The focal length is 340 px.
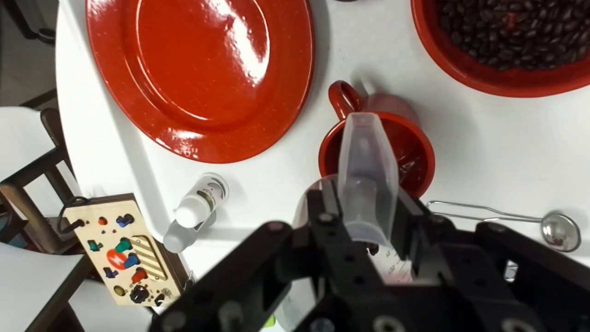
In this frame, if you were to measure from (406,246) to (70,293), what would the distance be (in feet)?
3.84

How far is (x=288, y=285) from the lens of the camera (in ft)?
0.40

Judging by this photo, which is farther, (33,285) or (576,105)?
(33,285)

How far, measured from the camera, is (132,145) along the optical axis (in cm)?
43.7

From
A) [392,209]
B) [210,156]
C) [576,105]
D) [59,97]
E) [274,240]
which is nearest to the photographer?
[274,240]

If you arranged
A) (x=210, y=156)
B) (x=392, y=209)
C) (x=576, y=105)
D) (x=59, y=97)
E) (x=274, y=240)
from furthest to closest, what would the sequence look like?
(x=59, y=97), (x=210, y=156), (x=576, y=105), (x=392, y=209), (x=274, y=240)

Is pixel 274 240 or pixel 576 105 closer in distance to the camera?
pixel 274 240

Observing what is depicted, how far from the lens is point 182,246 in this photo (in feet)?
1.31

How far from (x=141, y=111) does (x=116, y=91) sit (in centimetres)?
3.5

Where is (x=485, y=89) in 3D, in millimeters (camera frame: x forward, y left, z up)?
(251, -142, 57)

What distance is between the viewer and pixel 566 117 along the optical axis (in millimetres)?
297

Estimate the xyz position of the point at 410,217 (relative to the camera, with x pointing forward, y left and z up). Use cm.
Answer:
(12.9, -4.4, -2.0)

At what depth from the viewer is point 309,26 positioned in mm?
304

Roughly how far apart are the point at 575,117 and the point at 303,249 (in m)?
0.31

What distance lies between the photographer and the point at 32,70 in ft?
4.74

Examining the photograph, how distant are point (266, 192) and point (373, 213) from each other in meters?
0.28

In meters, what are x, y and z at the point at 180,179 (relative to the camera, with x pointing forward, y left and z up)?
(0.452, 0.152, -0.017)

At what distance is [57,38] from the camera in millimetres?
412

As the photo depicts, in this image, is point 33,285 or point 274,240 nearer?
point 274,240

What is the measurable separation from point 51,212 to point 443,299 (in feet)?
3.97

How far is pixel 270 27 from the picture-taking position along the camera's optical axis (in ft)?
1.08

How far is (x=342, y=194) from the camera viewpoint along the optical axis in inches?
6.07

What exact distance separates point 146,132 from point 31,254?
101.2 cm
